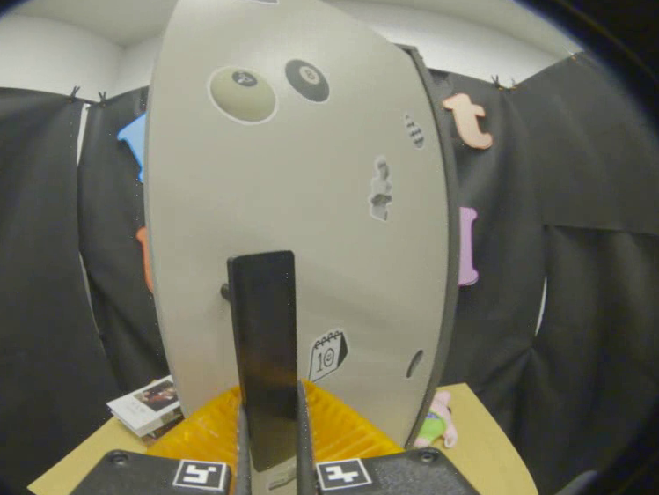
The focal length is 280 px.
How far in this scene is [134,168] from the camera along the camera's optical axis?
2.528 ft

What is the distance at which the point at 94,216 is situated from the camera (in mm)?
721

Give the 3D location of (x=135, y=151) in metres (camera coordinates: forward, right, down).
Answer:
(0.771, -0.651, -0.419)

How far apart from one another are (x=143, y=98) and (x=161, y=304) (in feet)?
3.778

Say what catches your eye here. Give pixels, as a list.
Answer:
- shoe cabinet door (303, 210)
- door handle (264, 358)

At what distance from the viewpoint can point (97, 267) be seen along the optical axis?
0.717 meters

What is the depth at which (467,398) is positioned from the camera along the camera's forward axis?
423 millimetres

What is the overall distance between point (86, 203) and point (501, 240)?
4.866 feet

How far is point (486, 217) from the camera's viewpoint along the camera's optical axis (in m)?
0.894

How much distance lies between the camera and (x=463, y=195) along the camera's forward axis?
2.918ft

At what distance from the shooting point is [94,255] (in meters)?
0.716

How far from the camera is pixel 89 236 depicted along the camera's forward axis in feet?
2.347

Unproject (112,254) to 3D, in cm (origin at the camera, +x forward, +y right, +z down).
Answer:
(73.3, -70.5, 0.7)
